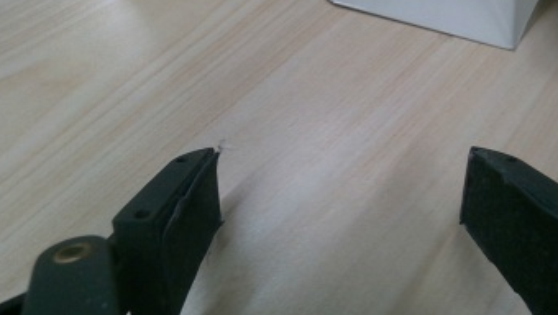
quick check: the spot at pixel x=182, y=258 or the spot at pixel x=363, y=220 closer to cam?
The spot at pixel x=182, y=258.
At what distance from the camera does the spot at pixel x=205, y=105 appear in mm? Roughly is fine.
Roughly 134mm.
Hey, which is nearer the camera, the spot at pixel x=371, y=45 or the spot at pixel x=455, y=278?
The spot at pixel x=455, y=278.
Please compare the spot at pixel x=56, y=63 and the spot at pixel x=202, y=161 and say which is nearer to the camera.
The spot at pixel x=202, y=161.
